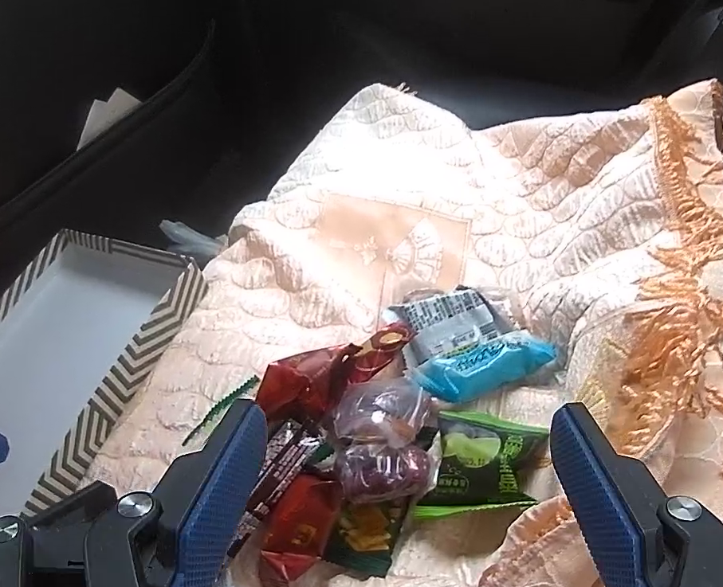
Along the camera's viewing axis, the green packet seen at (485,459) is 8.7 in out.
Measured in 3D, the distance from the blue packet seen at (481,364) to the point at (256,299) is 7.6 in.
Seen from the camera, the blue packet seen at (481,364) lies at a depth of 10.6 in.
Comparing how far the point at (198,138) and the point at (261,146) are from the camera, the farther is the point at (261,146).
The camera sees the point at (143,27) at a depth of 18.6 in.
